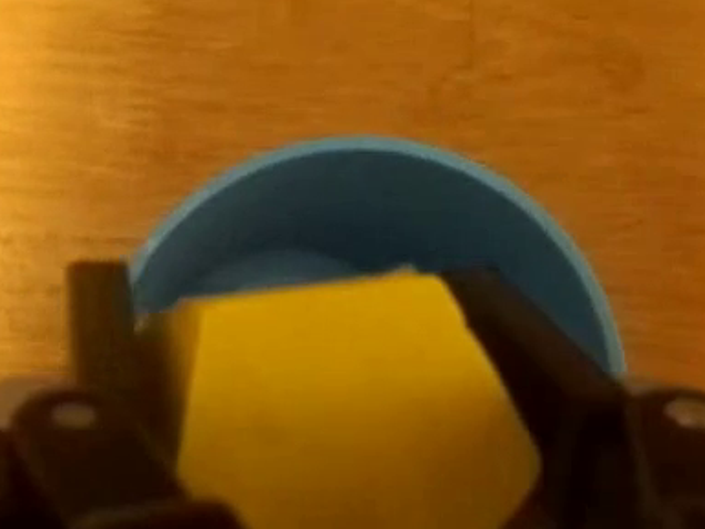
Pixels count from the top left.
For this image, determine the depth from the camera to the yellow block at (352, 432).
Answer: 143 mm
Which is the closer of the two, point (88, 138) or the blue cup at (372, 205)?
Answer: The blue cup at (372, 205)
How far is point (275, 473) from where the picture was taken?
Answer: 140 mm
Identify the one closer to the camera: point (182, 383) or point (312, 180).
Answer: Point (182, 383)
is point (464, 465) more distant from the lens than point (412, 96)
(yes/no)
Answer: No
